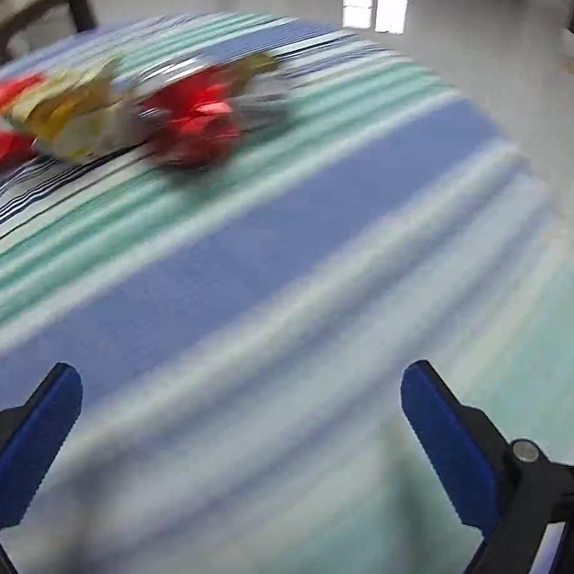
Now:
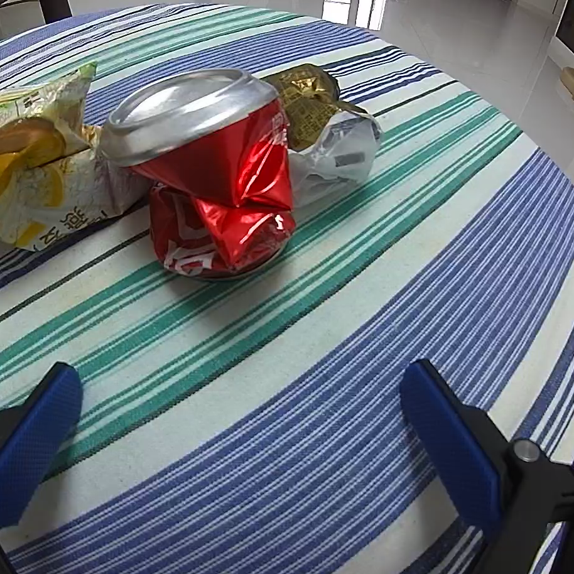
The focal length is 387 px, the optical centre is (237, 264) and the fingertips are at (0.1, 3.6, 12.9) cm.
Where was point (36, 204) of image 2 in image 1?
[85, 133]
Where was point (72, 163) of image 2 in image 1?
[106, 112]
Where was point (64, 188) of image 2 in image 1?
[102, 126]
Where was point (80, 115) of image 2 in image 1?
[109, 88]
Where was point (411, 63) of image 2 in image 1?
[359, 46]
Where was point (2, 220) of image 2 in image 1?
[64, 142]
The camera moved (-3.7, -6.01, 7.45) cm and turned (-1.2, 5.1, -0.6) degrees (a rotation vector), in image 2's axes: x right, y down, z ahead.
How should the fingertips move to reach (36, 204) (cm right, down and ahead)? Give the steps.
Same point in image 1: (85, 133)
Lens distortion: too large to triangulate
Depth by eye ≈ 11.9 cm
Right of the camera ≈ -6.9 cm
Down from the camera ≈ -2.1 cm
From the fingertips = (right, down, depth) - fingertips = (-6.9, -2.1, 11.9) - (0.1, 3.6, 12.9) = (-7.0, -5.7, -1.0) cm
Between the fingers? no
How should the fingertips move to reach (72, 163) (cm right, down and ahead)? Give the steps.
Same point in image 1: (106, 112)
Lens distortion: too large to triangulate
Depth by eye ≈ 12.1 cm
Right of the camera ≈ -5.7 cm
Down from the camera ≈ -3.5 cm
From the fingertips = (right, down, depth) - fingertips = (-5.7, -3.5, 12.1) - (0.1, 3.6, 12.9) = (-5.8, -7.1, -0.8) cm
Between the fingers? no
